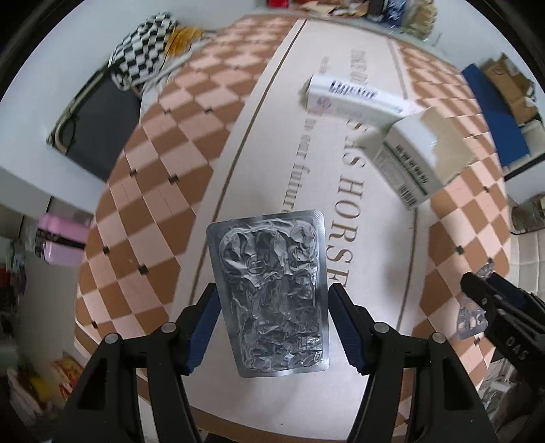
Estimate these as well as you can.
Query: Which of these is closer to the viewer: the surface at (277, 395) or the long white box seen at (358, 99)?
Result: surface at (277, 395)
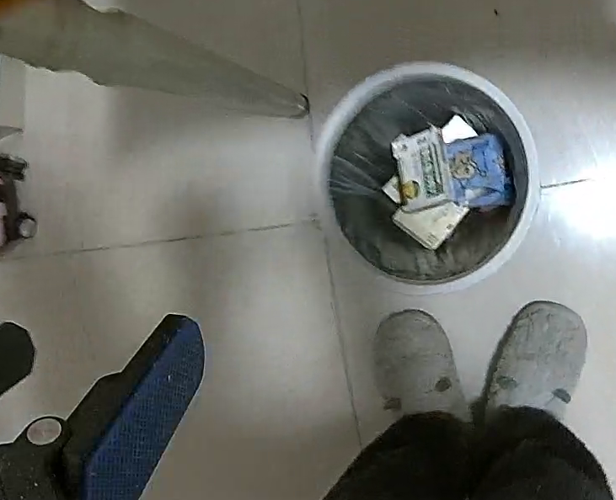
Query: Which of these is closer to the viewer: the bin seen at (521, 221) or the surface at (531, 429)?
Result: bin seen at (521, 221)
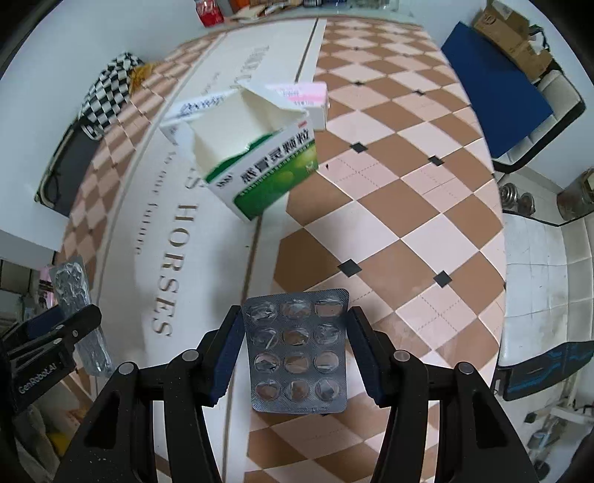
Query: Which of these is closer to the viewer: the surface at (453, 137) or the empty silver pill blister pack seen at (297, 349)?
Result: empty silver pill blister pack seen at (297, 349)
